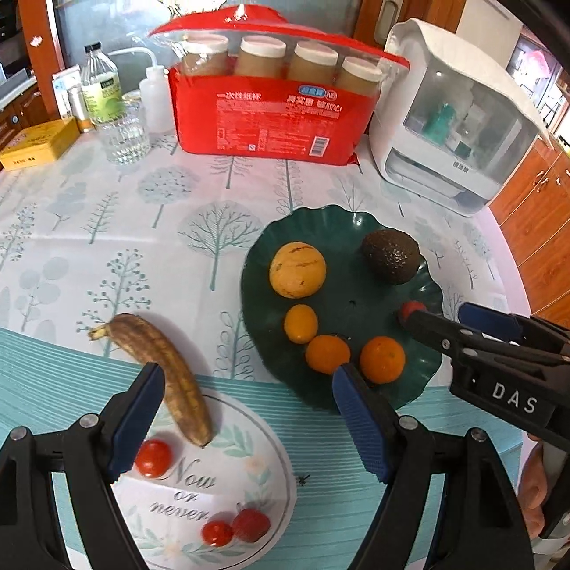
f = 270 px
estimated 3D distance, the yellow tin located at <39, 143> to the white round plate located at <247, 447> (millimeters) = 594
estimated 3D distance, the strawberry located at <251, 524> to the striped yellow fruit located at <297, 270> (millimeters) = 227
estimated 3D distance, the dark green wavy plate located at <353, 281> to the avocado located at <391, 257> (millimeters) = 52
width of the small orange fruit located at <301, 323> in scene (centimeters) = 3.2
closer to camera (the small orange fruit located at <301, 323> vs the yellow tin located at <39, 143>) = small orange fruit
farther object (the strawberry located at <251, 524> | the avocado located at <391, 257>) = avocado
